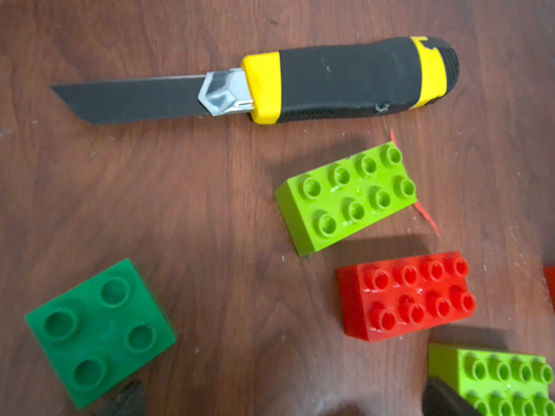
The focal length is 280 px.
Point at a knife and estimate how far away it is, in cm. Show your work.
Pixel: (390, 76)
Edges: (73, 111), (458, 68)
Apparent size = √((458 − 73)² + (111 − 68)²) = 387 px
Physical size ≈ 20.4 cm
Depth = focal length × physical size ÷ apparent size = 280 × 20.4 ÷ 387 = 14.8 cm
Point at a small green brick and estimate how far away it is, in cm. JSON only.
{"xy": [331, 201], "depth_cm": 12.5}
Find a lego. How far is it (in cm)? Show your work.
Pixel: (102, 329)
Edges: (77, 286), (129, 375)
Apparent size = √((129 − 77)² + (375 − 286)²) = 103 px
Physical size ≈ 3.1 cm
Depth = focal length × physical size ÷ apparent size = 280 × 3.1 ÷ 103 = 8.4 cm
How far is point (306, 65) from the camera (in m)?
0.14
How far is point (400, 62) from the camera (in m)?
0.15
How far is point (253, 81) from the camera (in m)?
0.13
